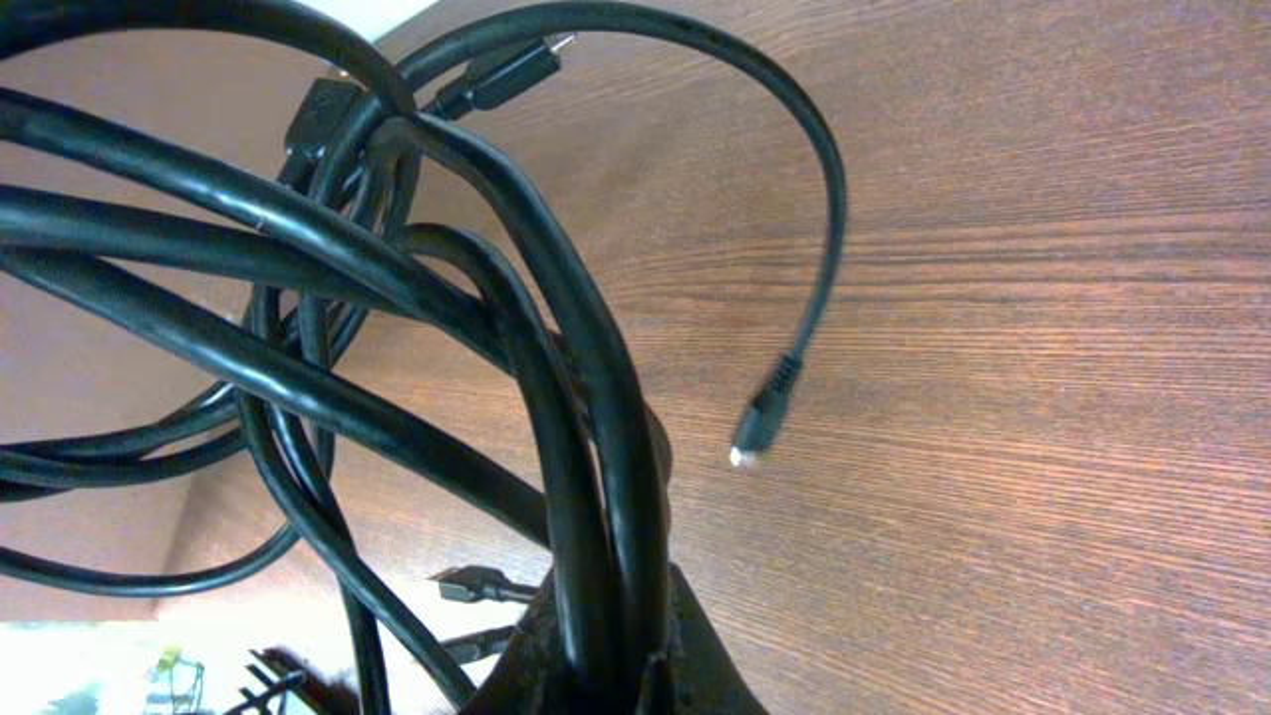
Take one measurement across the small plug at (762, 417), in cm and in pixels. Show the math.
Actual size ≈ 6.4 cm
Edges: (742, 465), (791, 354)
Apparent size = √((791 − 742)² + (465 − 354)²) = 121 px
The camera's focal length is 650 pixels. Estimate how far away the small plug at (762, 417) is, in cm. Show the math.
Distance = focal length × actual size / apparent size = 650 × 6.4 / 121 = 34.4 cm
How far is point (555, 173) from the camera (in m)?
0.53
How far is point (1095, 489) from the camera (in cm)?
24.1
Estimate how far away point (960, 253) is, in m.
0.30
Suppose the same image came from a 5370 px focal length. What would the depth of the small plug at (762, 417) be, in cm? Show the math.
Distance = focal length × actual size / apparent size = 5370 × 6.4 / 121 = 284.0 cm
